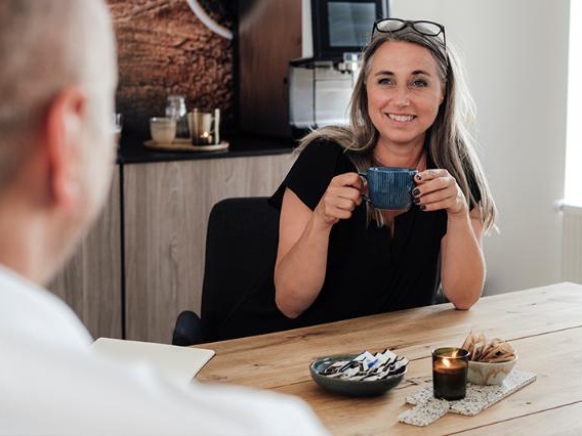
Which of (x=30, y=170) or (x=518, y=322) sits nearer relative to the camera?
(x=30, y=170)

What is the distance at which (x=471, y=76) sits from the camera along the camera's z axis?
4.30 metres

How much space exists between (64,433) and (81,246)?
2.99 metres

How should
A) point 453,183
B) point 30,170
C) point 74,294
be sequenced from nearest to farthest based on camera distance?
point 30,170
point 453,183
point 74,294

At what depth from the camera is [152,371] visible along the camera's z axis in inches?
24.4

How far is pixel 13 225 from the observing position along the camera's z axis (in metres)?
0.66

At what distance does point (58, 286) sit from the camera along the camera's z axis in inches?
137

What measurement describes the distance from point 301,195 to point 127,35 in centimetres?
200

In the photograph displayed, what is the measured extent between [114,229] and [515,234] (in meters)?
1.80

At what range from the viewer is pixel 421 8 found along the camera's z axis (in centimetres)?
417

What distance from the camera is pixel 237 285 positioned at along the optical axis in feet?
8.31

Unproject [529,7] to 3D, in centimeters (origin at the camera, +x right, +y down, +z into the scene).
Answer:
(100, -88, 416)

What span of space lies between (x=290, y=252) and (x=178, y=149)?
1484 mm

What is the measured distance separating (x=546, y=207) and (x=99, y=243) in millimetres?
1917

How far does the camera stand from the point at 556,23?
4.11m

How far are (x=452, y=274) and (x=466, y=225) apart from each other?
0.39 ft

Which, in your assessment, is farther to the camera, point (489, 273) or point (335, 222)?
point (489, 273)

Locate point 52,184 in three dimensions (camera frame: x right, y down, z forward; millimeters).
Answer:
(-160, -22, 664)

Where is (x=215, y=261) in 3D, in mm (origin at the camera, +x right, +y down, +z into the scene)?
(-194, 112, 2551)

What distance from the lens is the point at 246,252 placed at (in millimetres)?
2549

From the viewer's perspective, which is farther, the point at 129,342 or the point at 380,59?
the point at 380,59

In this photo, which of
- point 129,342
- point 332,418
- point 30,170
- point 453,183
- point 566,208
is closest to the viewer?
point 30,170

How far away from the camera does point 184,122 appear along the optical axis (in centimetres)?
384
